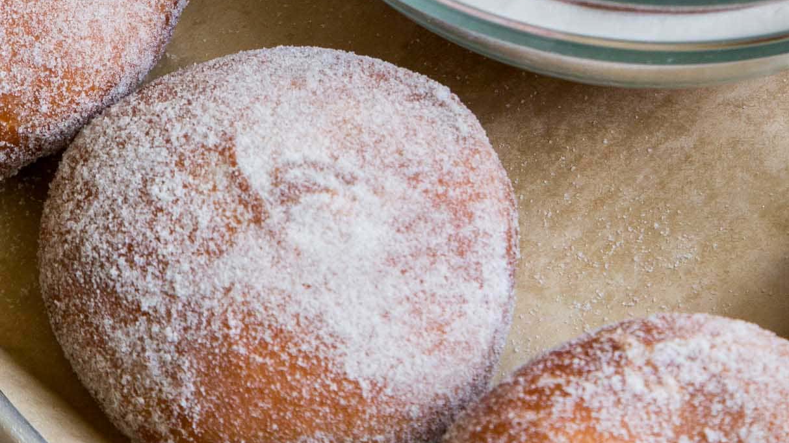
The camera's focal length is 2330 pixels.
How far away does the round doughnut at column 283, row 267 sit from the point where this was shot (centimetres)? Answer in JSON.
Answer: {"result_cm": 43.0}
